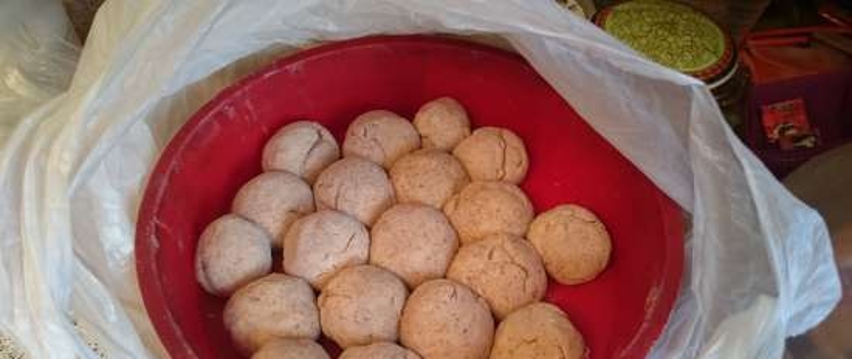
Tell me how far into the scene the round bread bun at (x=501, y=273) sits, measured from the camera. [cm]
Close to 82.6 cm.
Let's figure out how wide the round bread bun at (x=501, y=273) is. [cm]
Something like 6.0 cm.
